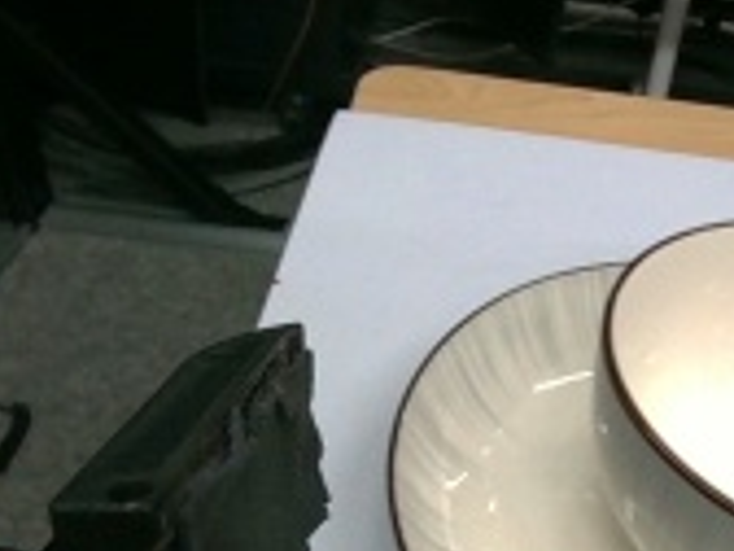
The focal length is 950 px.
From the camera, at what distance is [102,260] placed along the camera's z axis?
1392 mm

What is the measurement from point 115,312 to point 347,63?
567 mm

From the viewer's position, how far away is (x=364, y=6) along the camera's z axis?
188.2 cm

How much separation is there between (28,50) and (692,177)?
44.38 inches

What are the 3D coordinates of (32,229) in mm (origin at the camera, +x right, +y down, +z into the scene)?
(-463, -60, 1444)

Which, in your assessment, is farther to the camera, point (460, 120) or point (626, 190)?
point (460, 120)

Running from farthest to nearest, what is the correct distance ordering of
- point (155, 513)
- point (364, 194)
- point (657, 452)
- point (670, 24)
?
point (670, 24) → point (364, 194) → point (657, 452) → point (155, 513)

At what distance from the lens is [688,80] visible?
6.189 ft

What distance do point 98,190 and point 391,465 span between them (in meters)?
1.329

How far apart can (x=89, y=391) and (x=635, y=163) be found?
0.915 m

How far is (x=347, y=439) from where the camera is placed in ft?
0.895

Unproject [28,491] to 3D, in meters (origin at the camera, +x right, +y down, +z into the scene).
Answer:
(-0.355, 0.233, 1.061)

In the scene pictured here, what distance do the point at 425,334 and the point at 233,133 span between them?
4.232ft

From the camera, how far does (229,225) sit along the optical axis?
1449 mm

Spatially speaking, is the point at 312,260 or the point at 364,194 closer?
the point at 312,260

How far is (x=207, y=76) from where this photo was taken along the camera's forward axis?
4.921 ft

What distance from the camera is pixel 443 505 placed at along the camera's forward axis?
23.3 centimetres

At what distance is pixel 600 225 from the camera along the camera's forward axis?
363 millimetres

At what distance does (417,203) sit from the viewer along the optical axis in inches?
14.64

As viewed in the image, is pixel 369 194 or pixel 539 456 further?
pixel 369 194

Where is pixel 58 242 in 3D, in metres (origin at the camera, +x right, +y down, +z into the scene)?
(-0.421, -0.042, 1.419)

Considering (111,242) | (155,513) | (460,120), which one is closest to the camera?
(155,513)
